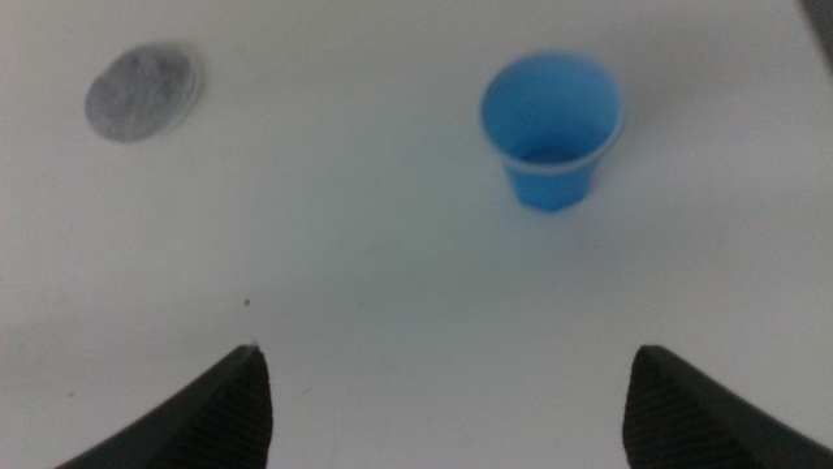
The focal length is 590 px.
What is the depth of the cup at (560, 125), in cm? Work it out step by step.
True size ≈ 7.6 cm
Endpoints: (526, 57), (589, 184)
Apparent size = √((589 - 526)² + (184 - 57)²) = 142 px
Distance from the camera = focal length × true size / apparent size = 590 × 7.6 / 142 = 31.6 cm
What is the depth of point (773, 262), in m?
0.312
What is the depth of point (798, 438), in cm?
8.2
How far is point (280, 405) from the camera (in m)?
0.338
